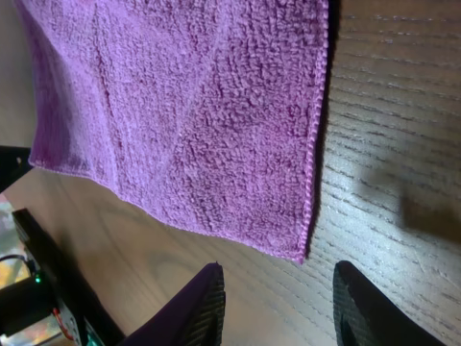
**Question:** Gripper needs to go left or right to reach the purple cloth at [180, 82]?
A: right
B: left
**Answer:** B

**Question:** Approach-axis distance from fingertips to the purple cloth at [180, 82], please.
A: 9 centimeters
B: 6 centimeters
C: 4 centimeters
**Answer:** A

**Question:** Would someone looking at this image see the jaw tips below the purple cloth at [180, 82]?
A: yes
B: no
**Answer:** A

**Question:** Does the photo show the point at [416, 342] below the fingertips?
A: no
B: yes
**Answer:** B

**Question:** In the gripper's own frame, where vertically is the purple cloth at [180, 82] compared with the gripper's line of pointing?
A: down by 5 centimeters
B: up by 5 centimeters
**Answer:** B

